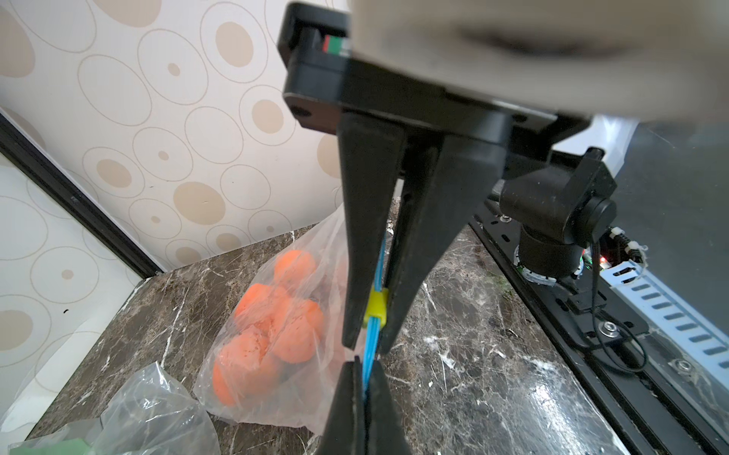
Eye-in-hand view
Of pixel x=261, y=70 and pixel x=201, y=265, which lies nearer to the camera?
pixel x=261, y=70
How far back from the lens is pixel x=191, y=272?
21.5 inches
How far apart, point to point, are pixel x=201, y=265 and pixel x=109, y=296?
8.2 inches
From the camera, how far is pixel x=606, y=223?
9.2 inches
Depth check: which is nearer the camera, pixel x=529, y=350 or pixel x=170, y=215?
pixel x=529, y=350
